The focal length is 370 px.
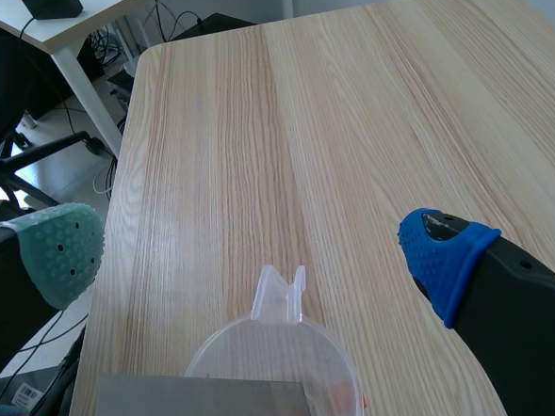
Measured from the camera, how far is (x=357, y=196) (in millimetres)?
364

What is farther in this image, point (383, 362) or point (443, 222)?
point (383, 362)

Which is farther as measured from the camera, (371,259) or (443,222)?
(371,259)

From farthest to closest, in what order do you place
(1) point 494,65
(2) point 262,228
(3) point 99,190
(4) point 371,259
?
1. (3) point 99,190
2. (1) point 494,65
3. (2) point 262,228
4. (4) point 371,259

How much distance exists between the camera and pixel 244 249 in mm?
346

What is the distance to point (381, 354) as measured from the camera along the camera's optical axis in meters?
0.273

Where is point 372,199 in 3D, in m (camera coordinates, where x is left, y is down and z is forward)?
(-0.093, -0.009, 0.360)

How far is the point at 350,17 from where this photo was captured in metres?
0.571

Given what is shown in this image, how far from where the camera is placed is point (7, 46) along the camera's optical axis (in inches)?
46.38

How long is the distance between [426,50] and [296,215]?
0.317 metres

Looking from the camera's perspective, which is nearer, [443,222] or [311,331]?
[443,222]

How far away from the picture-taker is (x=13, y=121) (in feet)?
3.803

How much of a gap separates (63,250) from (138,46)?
1259 millimetres

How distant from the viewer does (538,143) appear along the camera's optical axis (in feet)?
1.220

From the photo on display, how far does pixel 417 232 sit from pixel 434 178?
0.288 m

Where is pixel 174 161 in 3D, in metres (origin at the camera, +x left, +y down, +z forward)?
(0.119, -0.054, 0.431)

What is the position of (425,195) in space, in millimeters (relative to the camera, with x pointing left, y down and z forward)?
(-143, -12, 353)

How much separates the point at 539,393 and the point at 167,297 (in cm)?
30.2

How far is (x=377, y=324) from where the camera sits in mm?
287

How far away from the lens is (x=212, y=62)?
546mm

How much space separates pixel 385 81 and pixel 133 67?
31.87 inches

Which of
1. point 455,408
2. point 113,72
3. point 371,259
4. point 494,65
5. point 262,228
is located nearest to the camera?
point 455,408

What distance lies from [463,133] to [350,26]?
0.873 feet
